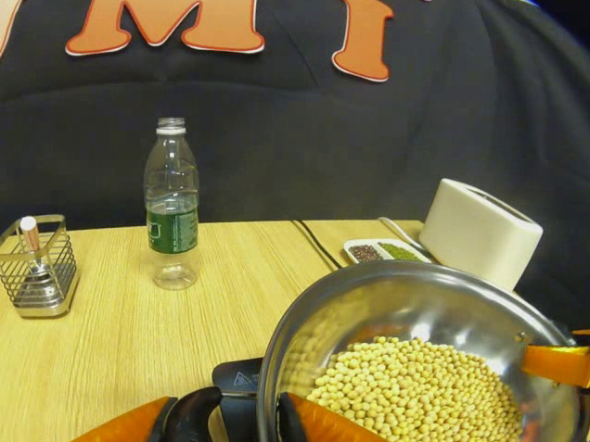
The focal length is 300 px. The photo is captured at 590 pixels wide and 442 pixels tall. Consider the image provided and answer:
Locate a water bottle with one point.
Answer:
[172, 201]

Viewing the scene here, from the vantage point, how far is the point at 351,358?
21.5 centimetres

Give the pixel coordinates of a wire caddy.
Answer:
(39, 266)

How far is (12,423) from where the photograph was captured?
10.7cm

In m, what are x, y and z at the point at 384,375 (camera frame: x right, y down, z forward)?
(0.078, 0.132, 0.197)

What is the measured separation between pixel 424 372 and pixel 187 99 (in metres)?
0.549

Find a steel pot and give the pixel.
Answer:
[404, 303]

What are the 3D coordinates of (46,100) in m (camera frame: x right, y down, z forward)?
(-0.435, -0.289, 0.370)

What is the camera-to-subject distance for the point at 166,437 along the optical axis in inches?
3.08

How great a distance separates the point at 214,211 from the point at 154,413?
21.17 inches

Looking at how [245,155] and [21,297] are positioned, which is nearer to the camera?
[21,297]

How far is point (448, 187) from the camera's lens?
57.6cm

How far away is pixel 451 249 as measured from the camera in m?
0.554

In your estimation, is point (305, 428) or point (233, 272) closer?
point (305, 428)

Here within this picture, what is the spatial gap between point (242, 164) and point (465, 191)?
0.454m

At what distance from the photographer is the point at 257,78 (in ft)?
1.610

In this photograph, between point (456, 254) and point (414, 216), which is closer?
point (456, 254)

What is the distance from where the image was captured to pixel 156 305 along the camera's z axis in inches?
13.05

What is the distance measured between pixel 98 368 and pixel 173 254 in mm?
176

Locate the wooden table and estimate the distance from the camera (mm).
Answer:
(7, 369), 161 mm

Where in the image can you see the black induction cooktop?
[238, 384]

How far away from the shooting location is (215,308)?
13.87 inches
